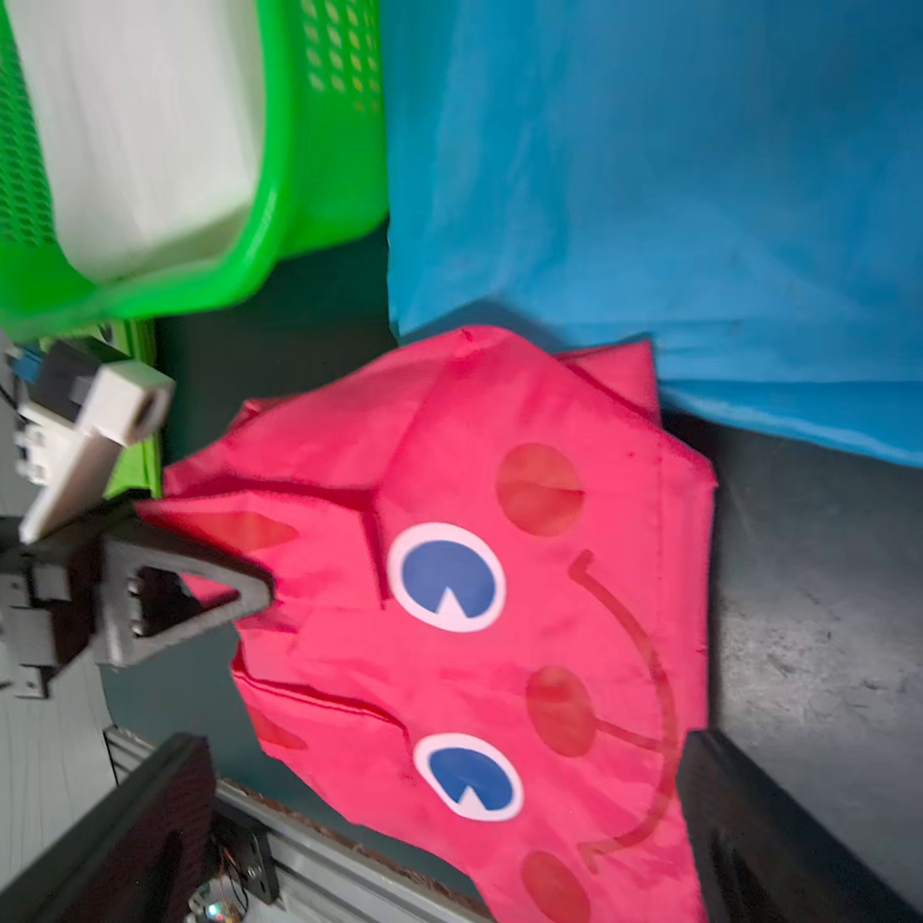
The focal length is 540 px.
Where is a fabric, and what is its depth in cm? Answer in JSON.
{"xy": [469, 506], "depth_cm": 22.0}
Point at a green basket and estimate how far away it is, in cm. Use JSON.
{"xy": [320, 204], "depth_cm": 21.1}
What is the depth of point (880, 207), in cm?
13.7
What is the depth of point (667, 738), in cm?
20.8
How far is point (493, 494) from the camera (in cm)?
21.5
